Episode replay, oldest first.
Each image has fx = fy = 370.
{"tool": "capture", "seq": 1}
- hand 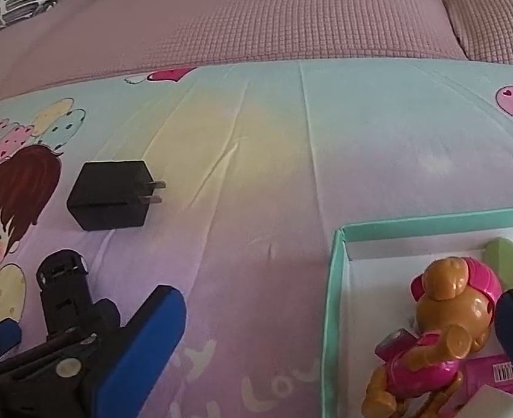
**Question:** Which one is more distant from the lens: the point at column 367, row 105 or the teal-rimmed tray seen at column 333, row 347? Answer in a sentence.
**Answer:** It's the point at column 367, row 105.

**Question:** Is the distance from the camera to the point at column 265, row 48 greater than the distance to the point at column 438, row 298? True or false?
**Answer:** true

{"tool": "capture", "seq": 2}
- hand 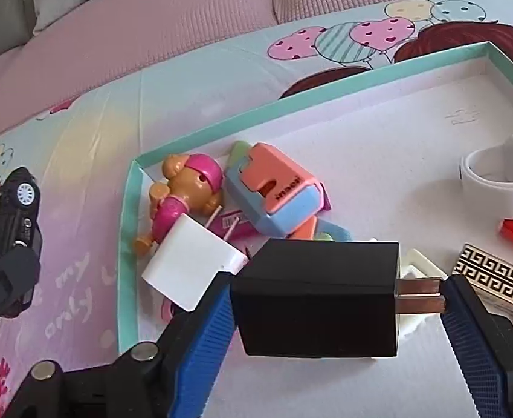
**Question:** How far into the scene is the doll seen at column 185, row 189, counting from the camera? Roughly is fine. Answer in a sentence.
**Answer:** It's 233 mm away.

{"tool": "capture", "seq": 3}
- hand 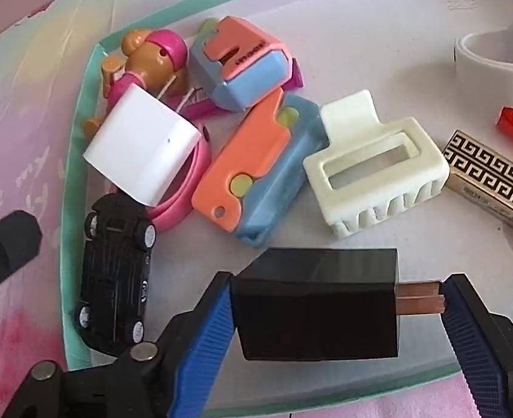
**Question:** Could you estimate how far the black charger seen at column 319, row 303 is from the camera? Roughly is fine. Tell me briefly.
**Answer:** Looks like 104 mm.

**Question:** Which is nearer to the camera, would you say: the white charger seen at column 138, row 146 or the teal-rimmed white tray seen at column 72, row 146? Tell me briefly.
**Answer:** the white charger

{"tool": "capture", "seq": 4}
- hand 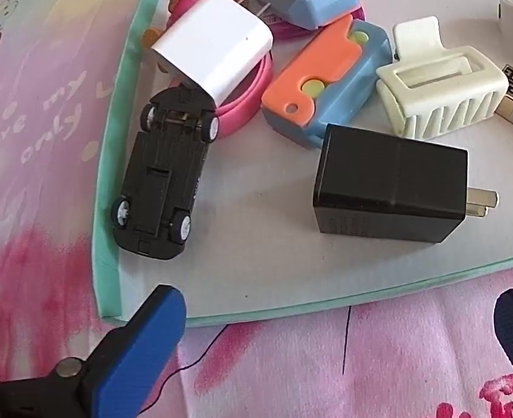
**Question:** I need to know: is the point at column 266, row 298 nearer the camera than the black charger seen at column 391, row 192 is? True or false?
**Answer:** false

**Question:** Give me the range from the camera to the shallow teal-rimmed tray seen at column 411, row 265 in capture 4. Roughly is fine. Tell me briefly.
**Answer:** Somewhere near 138 mm.

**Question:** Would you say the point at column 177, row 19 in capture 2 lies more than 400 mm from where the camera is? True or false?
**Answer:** true

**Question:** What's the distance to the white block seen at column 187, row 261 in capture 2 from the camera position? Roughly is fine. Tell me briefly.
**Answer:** Somewhere near 190 mm.

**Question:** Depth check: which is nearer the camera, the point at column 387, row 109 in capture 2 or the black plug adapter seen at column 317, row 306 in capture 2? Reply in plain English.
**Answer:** Should be the black plug adapter seen at column 317, row 306 in capture 2.

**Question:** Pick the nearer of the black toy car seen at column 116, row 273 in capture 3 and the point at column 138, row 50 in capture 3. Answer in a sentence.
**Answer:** It looks like the black toy car seen at column 116, row 273 in capture 3 is nearer.

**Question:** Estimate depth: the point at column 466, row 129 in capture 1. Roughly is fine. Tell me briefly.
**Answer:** Close to 216 mm.

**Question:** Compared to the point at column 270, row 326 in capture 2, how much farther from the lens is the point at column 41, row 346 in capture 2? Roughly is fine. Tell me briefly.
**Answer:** Approximately 147 mm.

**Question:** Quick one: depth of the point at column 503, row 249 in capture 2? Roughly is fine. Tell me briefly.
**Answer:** 172 mm.

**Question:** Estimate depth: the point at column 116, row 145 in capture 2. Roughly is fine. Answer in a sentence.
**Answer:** I'd estimate 348 mm.

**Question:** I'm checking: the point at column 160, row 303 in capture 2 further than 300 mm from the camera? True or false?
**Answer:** false

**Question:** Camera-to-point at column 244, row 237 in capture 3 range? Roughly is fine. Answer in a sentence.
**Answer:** I'd say 160 mm.

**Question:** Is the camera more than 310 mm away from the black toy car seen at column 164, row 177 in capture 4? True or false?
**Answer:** false

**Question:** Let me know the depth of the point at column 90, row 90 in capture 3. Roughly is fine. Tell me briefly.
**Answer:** Looks like 223 mm.

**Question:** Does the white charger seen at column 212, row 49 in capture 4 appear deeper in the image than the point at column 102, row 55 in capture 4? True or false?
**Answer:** false

